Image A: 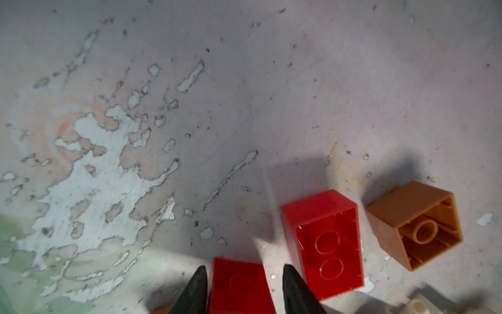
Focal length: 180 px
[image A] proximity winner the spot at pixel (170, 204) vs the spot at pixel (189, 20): The spot at pixel (189, 20)
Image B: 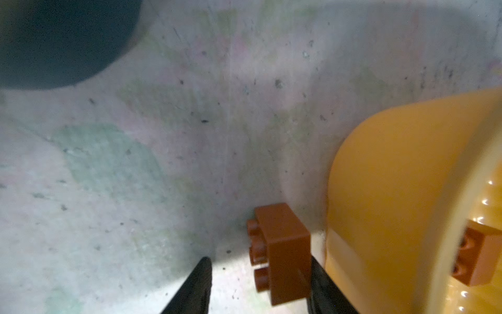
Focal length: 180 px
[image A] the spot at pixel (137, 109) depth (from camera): 3.2 inches
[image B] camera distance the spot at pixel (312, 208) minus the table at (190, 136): 0.9 inches
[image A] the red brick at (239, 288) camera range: 3.6 inches
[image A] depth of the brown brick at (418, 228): 3.7 inches
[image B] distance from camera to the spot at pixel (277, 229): 3.2 inches
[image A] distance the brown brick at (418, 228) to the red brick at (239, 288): 3.9 inches
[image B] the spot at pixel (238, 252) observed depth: 4.1 inches
